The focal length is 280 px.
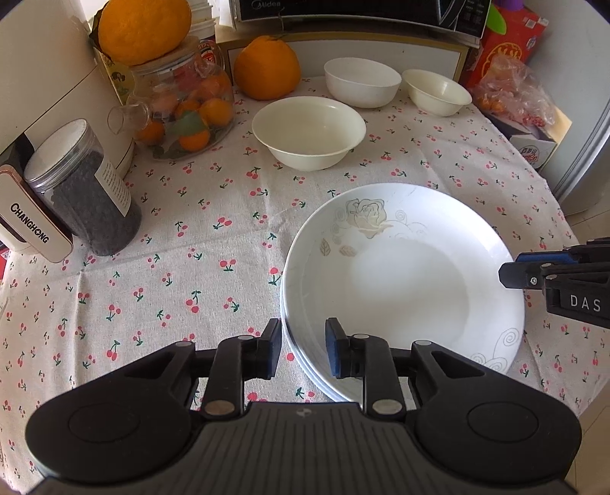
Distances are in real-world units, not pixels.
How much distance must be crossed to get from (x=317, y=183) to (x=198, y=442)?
0.26 meters

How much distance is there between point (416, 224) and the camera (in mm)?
210

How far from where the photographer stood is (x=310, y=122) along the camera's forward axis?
0.30m

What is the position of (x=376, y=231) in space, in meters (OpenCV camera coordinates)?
(0.057, -0.020, 0.212)

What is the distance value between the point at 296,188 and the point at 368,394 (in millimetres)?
235

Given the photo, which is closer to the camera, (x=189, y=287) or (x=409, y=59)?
(x=189, y=287)

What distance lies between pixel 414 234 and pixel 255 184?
159 millimetres

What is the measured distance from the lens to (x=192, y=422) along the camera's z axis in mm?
53

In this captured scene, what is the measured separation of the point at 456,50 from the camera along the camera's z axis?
404 mm

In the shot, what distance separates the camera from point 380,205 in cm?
20.9

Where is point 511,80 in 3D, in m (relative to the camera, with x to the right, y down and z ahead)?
(0.537, -0.460, 0.468)

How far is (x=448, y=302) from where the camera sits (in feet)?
0.62

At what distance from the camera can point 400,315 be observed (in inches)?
7.45

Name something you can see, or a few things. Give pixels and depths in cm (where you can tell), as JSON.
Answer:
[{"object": "white appliance", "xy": [34, 76]}, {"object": "white bowl", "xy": [362, 82]}, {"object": "small cream bowl", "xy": [438, 91], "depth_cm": 37.3}, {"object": "wide cream bowl", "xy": [309, 131], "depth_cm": 30.9}]

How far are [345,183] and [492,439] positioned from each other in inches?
10.36

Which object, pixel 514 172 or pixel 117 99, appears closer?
pixel 117 99

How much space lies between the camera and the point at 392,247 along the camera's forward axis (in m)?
0.21

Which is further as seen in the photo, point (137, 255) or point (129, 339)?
point (137, 255)
